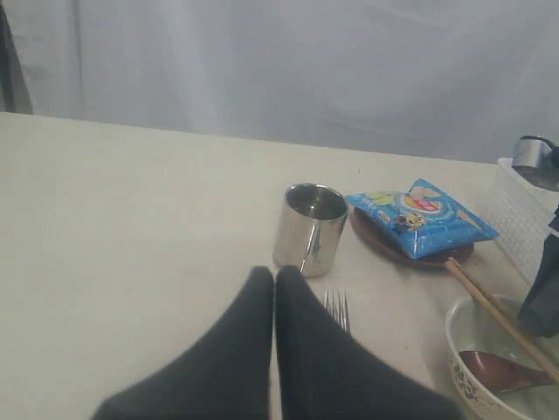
Input: Which is closer to where the photo was taken from, the surface at (386, 256) or the surface at (55, 95)?
Output: surface at (386, 256)
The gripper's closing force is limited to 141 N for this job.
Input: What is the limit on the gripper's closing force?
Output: The closing force is limited to 141 N.
Input: Need depth of the cup at pixel (307, 229) from the camera. Give it in meters. Roughly is fine. Digits only.
Output: 0.42
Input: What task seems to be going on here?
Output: A gripper seems to be picking up or sorting kitchen items on a table.
Input: Depth of the brown plate at pixel (384, 244) from the viewer, in meters? Roughly is fine. Digits only.
Output: 0.51
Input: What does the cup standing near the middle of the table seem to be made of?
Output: Shiny metal
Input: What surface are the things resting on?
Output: They are on a plain, light-colored tabletop.
Input: Say the depth of the surface at (389, 322). Give it in meters. Roughly is fine. Digits only.
Output: 0.43
